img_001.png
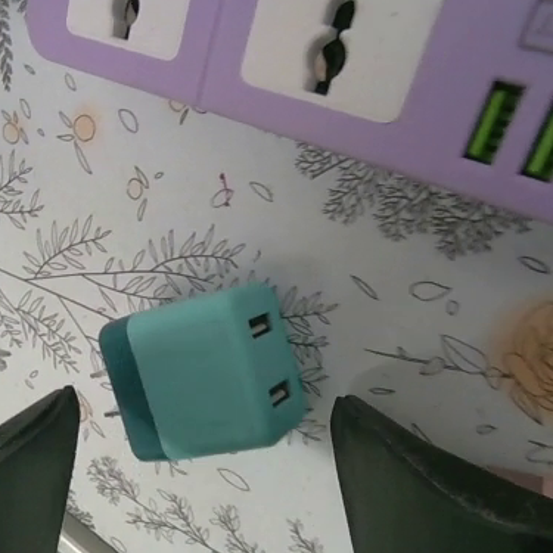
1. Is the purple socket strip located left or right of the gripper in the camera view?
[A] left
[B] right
[B] right
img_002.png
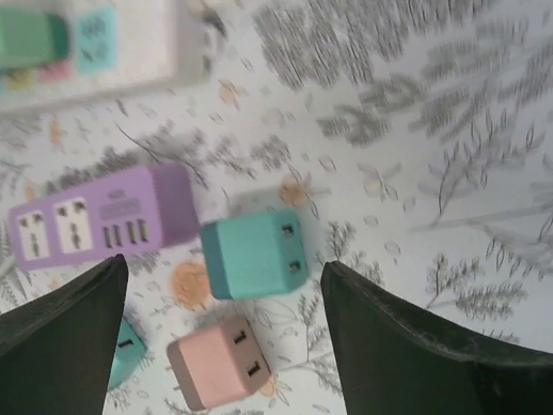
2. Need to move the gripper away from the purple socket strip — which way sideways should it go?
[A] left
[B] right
[B] right
